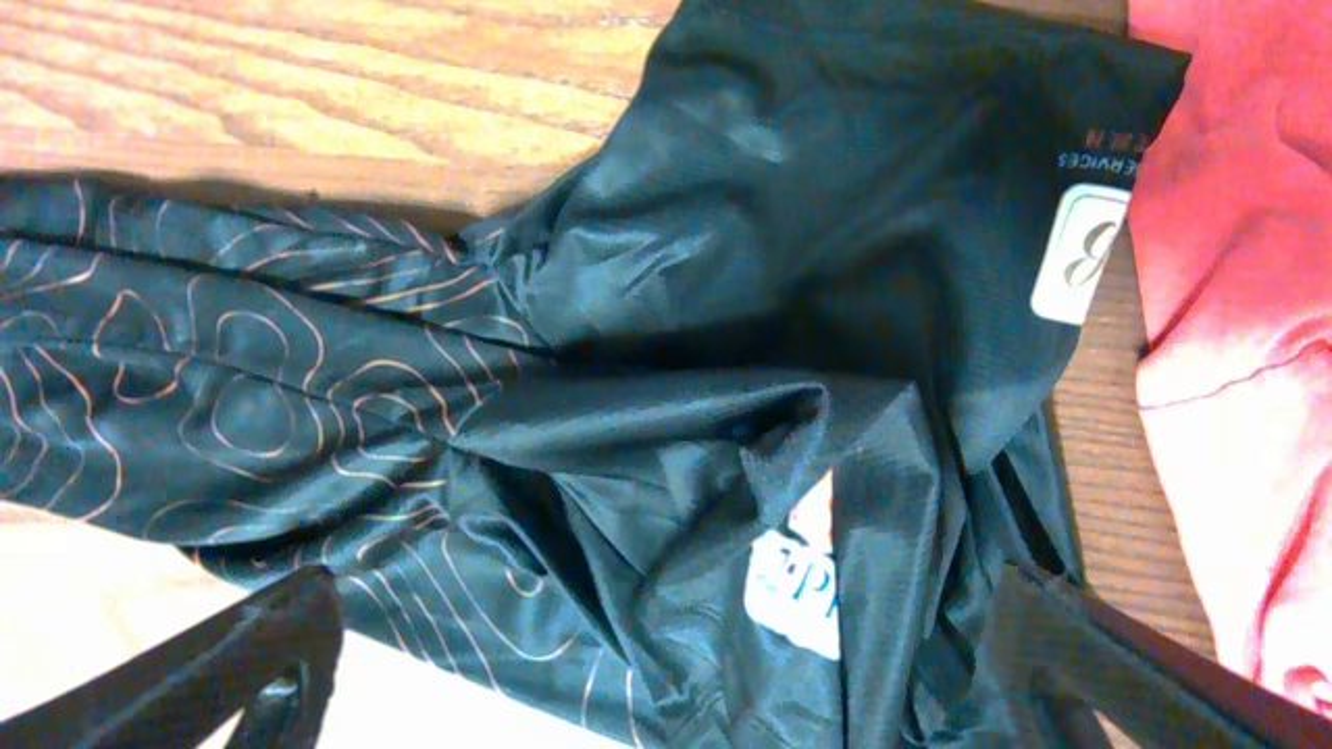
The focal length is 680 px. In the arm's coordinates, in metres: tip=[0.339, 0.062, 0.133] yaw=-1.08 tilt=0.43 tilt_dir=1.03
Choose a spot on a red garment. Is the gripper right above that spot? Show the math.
Red garment: at (1233, 196)
Where the gripper would land: (746, 468)
Gap right in the image ≈ 0.134 m
Gap up in the image ≈ 0.080 m
Image right, in the arm's axes = (cos(yaw), sin(yaw)) = (cos(-1.08), sin(-1.08)) = (0.471, -0.882)
Image up, in the arm's axes = (-sin(yaw), cos(yaw)) = (0.882, 0.471)
Move = gap right · image right + gap up · image up = 0.134 · (0.471, -0.882) + 0.080 · (0.882, 0.471) = (0.134, -0.081) m
Target = tip + move = (0.339, 0.062) + (0.134, -0.081) = (0.473, -0.019) m
Length of the move = √(0.134² + (-0.081)²) = 0.157 m
Lined up (within 0.02 m)? 0.157 ≥ 0.02, so no
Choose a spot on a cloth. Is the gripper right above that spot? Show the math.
Cloth: at (521, 415)
Where the gripper would land: (746, 468)
Gap right in the image ≈ -0.079 m
Gap up in the image ≈ 0.012 m
Image right, in the arm's axes = (cos(yaw), sin(yaw)) = (cos(-1.08), sin(-1.08)) = (0.471, -0.882)
Image up, in the arm's axes = (-sin(yaw), cos(yaw)) = (0.882, 0.471)
Move = gap right · image right + gap up · image up = -0.079 · (0.471, -0.882) + 0.012 · (0.882, 0.471) = (-0.027, 0.075) m
Target = tip + move = (0.339, 0.062) + (-0.027, 0.075) = (0.312, 0.137) m
Length of the move = √((-0.027)² + 0.075²) = 0.080 m
Lined up (within 0.02 m)? 0.080 ≥ 0.02, so no
